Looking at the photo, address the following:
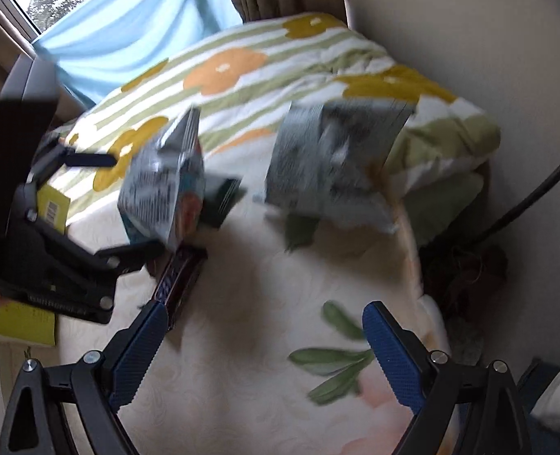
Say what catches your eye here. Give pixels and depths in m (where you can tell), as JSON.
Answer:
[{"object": "light blue cloth", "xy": [132, 25]}, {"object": "dark cable", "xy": [540, 193]}, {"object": "cream blanket", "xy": [262, 364], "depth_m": 0.167}, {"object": "striped duvet", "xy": [262, 63], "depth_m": 0.657}]

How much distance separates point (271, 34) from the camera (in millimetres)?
742

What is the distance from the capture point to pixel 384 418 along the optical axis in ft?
0.423

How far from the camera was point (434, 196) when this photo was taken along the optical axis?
411 mm

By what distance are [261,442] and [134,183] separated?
22.2cm

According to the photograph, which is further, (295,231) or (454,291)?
(454,291)

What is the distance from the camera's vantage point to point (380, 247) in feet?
0.601

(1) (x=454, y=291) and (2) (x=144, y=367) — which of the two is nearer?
(2) (x=144, y=367)

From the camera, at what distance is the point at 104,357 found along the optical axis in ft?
0.210

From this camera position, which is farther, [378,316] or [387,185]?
[387,185]

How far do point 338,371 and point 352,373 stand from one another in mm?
11

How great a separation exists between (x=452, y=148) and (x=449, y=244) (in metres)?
0.280

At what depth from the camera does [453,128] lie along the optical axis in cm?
34.0

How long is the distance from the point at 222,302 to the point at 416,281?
14.8 cm

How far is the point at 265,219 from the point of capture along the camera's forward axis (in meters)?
0.218

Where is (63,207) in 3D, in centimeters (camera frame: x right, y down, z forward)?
(-33.7, -3.5, 28.4)

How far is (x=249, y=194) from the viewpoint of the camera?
0.767ft

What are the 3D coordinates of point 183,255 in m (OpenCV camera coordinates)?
(-0.083, 0.024, 0.204)
